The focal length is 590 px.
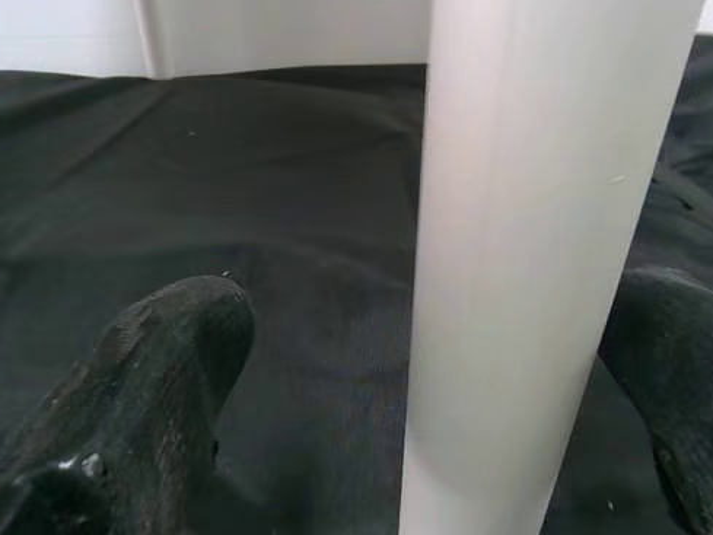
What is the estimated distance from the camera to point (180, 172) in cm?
30.8

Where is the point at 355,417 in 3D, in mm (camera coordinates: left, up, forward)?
(0, -38, 151)

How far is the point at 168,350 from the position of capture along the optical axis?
0.238 feet

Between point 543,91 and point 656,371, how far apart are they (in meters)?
0.04

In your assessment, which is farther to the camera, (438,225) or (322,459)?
(322,459)

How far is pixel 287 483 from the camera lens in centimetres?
13.5

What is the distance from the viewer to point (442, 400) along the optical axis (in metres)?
0.09

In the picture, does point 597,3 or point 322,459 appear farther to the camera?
point 322,459

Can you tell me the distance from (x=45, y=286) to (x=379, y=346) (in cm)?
11.7

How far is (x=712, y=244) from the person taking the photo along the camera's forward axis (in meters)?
0.25

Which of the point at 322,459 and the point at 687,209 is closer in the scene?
the point at 322,459

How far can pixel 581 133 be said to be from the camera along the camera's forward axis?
2.51 inches

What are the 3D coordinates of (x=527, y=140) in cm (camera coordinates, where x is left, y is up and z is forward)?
(-1.9, 1.4, 6.6)

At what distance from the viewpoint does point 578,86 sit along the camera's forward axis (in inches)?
2.42

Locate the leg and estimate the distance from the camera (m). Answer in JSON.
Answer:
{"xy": [548, 228], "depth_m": 0.069}

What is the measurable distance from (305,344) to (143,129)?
26.8cm

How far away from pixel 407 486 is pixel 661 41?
0.09m

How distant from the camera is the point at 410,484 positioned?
0.11m
